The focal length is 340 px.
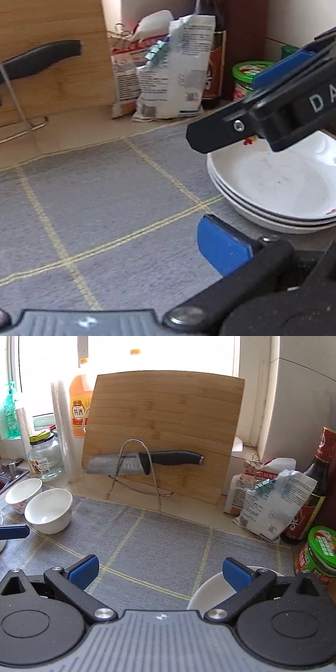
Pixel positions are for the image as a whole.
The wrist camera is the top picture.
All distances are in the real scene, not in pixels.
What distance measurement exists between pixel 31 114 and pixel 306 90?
1.119 ft

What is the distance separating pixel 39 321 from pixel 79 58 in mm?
386

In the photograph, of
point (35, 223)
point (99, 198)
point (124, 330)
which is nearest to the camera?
point (124, 330)

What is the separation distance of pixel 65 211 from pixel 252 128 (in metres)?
0.233

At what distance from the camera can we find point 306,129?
12.0cm

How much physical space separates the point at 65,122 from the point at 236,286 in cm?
45.7

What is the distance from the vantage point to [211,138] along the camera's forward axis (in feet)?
0.582

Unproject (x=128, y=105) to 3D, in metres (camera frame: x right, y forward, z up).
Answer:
(-0.059, 0.506, 0.093)

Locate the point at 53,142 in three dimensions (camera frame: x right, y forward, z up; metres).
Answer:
(-0.151, 0.435, 0.033)

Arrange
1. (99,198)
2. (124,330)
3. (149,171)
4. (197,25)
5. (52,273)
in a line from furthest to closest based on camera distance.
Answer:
(197,25) > (149,171) > (99,198) > (52,273) > (124,330)

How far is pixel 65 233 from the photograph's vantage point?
0.305m

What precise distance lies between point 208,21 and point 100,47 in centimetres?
16.7

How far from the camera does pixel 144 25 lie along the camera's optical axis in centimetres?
50.0

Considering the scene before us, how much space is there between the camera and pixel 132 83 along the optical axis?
49.4 cm

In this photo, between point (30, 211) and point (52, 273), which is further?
point (30, 211)

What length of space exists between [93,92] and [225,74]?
24.0cm

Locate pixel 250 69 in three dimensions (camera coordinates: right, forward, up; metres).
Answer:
(0.133, 0.508, 0.149)

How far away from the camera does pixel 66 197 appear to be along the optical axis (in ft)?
1.138

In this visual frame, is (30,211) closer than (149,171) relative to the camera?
Yes

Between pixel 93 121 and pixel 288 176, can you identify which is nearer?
pixel 288 176

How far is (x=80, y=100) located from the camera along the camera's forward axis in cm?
40.7

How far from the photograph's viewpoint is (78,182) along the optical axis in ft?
1.216

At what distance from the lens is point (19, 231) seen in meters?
0.298
